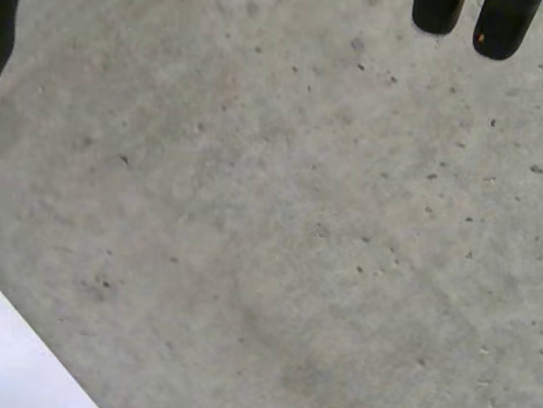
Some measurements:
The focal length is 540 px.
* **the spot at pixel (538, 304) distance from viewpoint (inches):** 19.4
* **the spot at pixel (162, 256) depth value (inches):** 19.9
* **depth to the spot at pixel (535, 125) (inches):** 19.5
